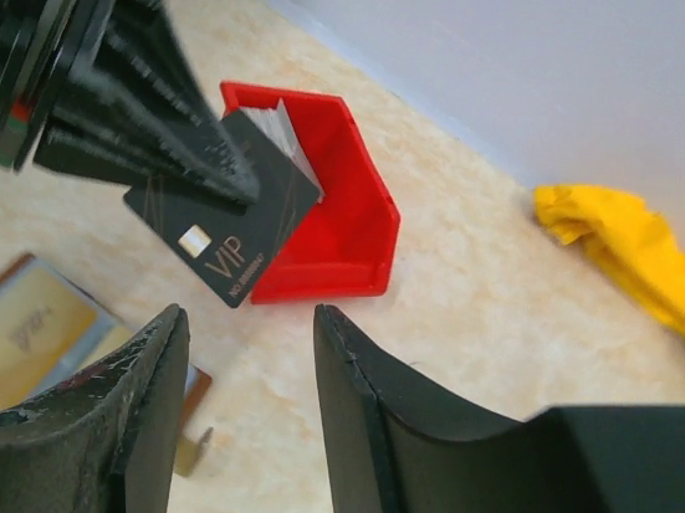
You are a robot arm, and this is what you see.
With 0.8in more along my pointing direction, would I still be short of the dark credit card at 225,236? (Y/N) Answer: Y.
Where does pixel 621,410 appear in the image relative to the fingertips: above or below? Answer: Below.
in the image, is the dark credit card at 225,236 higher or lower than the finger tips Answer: Higher.
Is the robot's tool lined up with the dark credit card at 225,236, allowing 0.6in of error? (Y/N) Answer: N.
